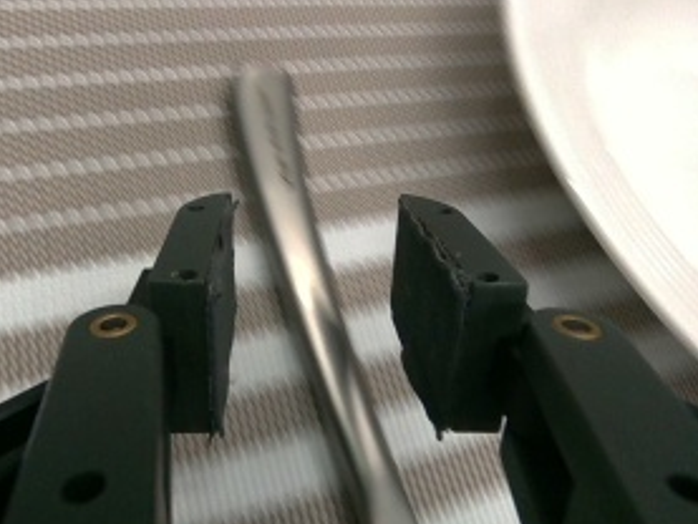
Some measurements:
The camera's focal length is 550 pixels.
> How much farther into the scene does the plate at (676, 137) lie than point (8, 190)?
71 mm
> For this image, determine the depth of the knife at (308, 260).
127 mm
> Range to the striped mat at (59, 137)?
121 mm
> Which has the lower depth value, point (210, 406) or point (245, 185)?
point (210, 406)
> From the camera, how far is point (11, 71)?
123 mm
> I'd like the distance from the camera to point (51, 177).
116 mm
> What distance separates the plate at (676, 137) from point (8, 190)?
192 mm
